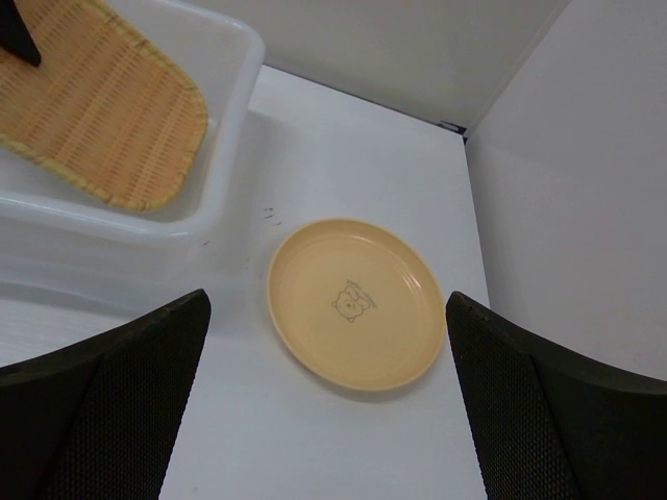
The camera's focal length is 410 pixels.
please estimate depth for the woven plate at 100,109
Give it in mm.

Roughly 387 mm from the viewpoint.

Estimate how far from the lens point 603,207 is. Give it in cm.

I'd estimate 41.5 cm.

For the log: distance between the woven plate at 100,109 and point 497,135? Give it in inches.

roughly 21.7 in

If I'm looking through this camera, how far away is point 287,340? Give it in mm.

Maybe 389 mm.

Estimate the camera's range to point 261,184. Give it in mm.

Estimated at 497 mm.

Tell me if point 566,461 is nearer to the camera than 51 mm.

no

